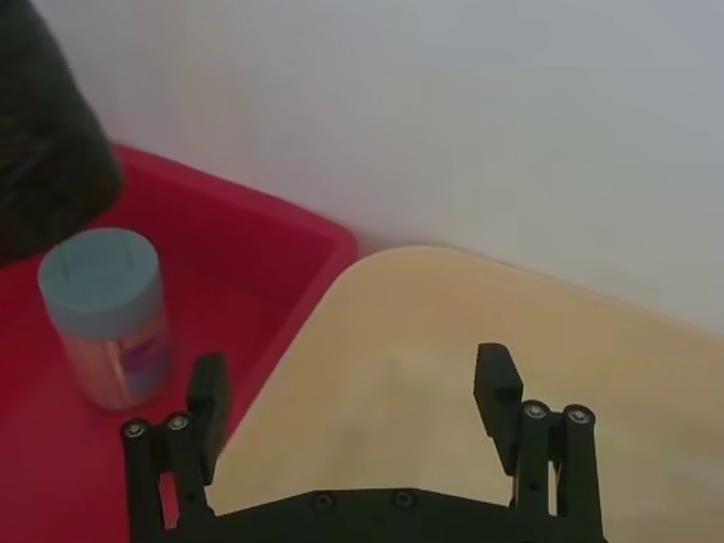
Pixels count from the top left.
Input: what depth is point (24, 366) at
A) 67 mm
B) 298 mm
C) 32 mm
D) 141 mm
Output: B
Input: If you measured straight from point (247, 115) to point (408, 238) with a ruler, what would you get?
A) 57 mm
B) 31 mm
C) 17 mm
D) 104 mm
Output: D
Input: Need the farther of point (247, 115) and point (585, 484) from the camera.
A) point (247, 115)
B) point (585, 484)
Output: A
